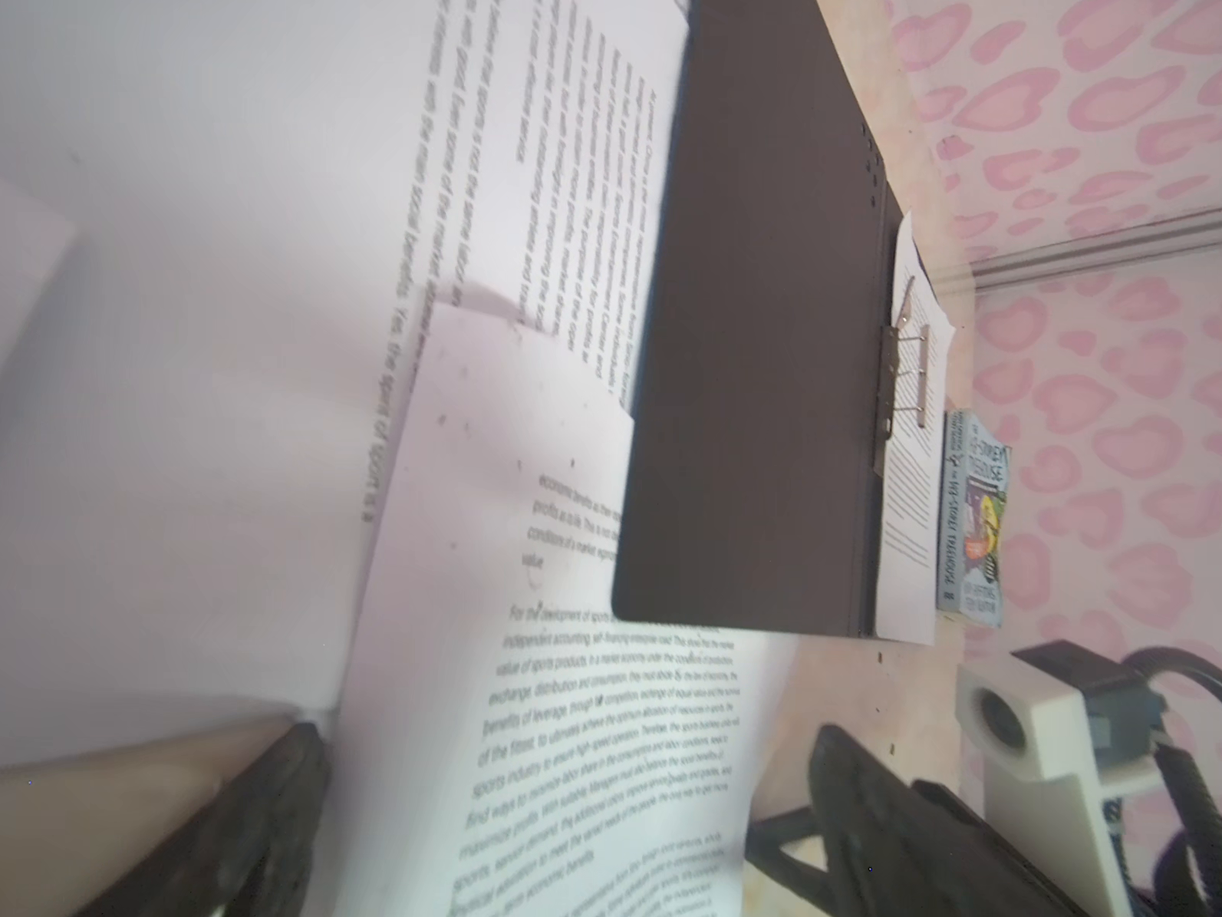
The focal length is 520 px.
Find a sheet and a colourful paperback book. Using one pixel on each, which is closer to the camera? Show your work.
Sheet: at (915, 446), depth ≈ 43.9 cm
Colourful paperback book: at (976, 458), depth ≈ 54.9 cm
Depths: 43.9 < 54.9
Answer: sheet
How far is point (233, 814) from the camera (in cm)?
7.2
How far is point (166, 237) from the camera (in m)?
0.08
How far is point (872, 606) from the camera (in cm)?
34.7
